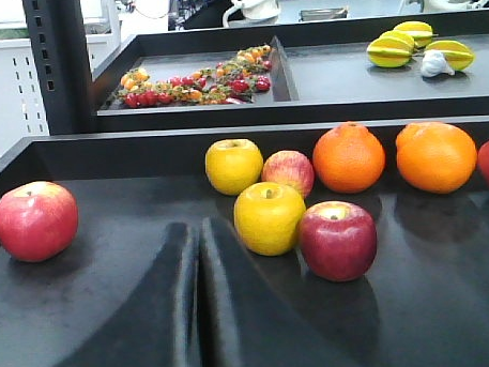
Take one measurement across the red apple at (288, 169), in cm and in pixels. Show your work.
True size ~ 6.8 cm
Edge pixels: (266, 160), (314, 179)
Size in pixels = sqrt((314 - 266)**2 + (179 - 160)**2) = 52 px
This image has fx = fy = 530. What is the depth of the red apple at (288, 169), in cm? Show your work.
Depth = focal length * true size / size in pixels = 530 * 6.8 / 52 = 69.3 cm
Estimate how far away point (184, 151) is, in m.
0.820
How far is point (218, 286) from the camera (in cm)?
8.7
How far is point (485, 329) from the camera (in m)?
0.480
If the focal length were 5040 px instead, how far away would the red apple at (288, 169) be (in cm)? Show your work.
Depth = focal length * true size / size in pixels = 5040 * 6.8 / 52 = 659.1 cm
